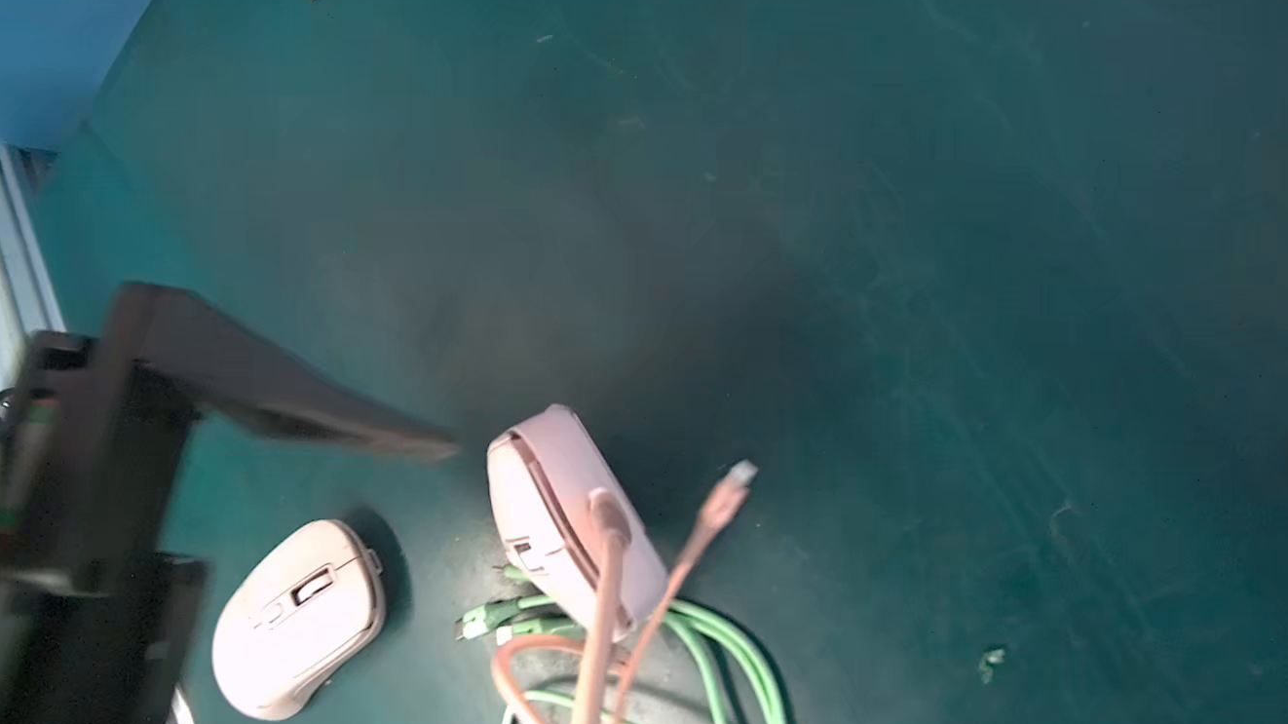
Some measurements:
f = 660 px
I need the width of the mouse at x=303, y=612. Give it in inches.
Edge to edge, the mouse at x=303, y=612 spans 2.4 in.
How long is the mouse at x=303, y=612 from one end to the other? Give it in inches.
The longest side of the mouse at x=303, y=612 is approximately 3.8 in.
